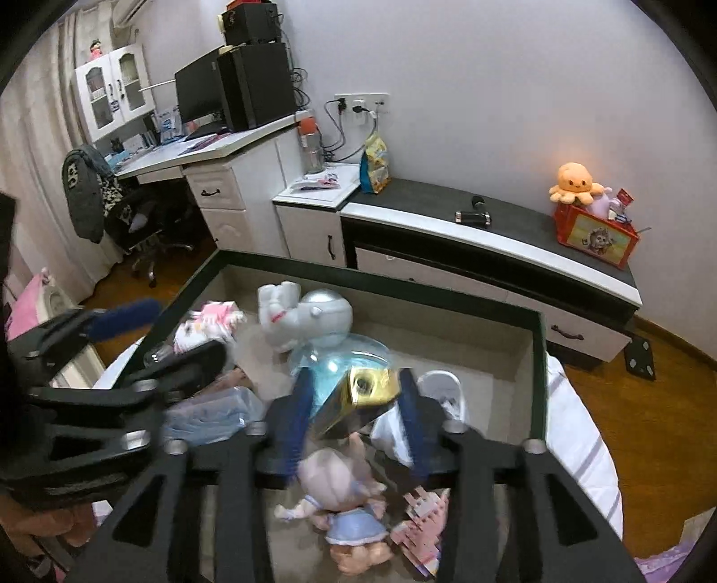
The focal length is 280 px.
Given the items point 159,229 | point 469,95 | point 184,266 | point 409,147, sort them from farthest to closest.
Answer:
point 184,266 → point 159,229 → point 409,147 → point 469,95

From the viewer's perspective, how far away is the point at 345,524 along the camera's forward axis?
0.115 m

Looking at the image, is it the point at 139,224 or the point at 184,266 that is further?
the point at 184,266

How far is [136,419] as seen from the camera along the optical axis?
0.214 feet

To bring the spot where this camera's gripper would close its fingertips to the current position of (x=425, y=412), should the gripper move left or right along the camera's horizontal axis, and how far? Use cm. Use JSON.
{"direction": "right", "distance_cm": 2.4}

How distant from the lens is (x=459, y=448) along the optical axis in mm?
69

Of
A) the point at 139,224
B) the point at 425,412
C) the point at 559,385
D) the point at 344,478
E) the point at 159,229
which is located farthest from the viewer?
the point at 159,229

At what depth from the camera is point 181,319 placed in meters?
0.210

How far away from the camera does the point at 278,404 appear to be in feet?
0.303

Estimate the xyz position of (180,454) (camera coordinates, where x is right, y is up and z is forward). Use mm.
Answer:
(-51, -43, 61)

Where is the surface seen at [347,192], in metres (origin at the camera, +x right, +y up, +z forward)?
(-0.021, 0.442, 0.997)

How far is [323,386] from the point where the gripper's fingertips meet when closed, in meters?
0.057

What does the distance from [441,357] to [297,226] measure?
3.298 ft

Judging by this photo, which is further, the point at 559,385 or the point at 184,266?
the point at 184,266

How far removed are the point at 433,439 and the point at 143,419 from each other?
9.6cm

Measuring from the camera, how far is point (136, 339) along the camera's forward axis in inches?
46.26

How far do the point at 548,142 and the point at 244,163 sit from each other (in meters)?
1.135

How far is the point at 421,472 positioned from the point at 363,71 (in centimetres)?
124.7

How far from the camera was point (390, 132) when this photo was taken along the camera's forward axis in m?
0.987

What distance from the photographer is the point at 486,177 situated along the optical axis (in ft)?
3.095

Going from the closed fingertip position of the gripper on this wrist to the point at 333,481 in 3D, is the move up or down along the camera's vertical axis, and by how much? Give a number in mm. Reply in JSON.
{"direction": "down", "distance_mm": 52}

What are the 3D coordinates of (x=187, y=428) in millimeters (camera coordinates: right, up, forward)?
(-95, -70, 128)

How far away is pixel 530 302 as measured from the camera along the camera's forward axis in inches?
32.33

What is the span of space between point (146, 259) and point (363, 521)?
227.4cm

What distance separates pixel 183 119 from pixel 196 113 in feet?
0.499

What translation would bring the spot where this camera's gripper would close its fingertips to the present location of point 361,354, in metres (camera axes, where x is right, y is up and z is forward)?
(0.005, 0.003, 0.067)

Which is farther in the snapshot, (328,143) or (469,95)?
(328,143)
